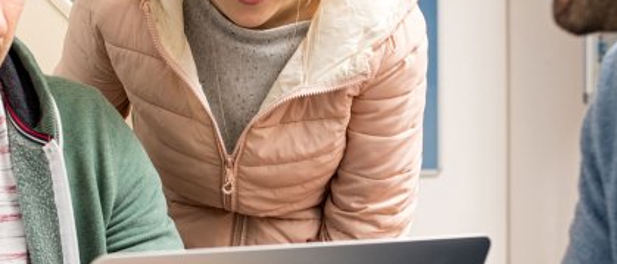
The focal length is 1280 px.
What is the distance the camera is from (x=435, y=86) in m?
3.71

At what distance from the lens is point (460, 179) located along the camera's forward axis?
3.79 m

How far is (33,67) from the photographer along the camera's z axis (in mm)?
1534

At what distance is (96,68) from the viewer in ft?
6.24

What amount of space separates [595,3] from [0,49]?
75 cm

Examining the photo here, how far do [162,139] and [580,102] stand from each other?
226 cm

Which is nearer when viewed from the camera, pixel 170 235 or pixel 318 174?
pixel 170 235

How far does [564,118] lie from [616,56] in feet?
9.12

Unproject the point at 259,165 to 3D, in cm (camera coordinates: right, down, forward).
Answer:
(-7, 5, 184)

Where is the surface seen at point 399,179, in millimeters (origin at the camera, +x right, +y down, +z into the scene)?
(139, 72, 1960)

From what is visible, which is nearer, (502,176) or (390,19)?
(390,19)

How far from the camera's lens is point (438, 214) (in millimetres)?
3779

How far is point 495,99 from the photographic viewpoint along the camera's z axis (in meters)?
3.80

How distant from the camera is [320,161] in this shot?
1870 millimetres

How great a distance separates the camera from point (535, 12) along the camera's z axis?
149 inches

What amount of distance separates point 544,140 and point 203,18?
2.19 m

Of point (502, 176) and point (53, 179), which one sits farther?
point (502, 176)

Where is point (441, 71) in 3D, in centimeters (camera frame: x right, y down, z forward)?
(38, -18, 372)

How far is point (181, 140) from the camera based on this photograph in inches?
71.9

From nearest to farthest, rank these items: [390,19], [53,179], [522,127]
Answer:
1. [53,179]
2. [390,19]
3. [522,127]

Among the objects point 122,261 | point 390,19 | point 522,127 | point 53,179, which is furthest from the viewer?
point 522,127

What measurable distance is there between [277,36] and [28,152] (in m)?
0.47

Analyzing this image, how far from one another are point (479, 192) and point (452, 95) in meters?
0.31
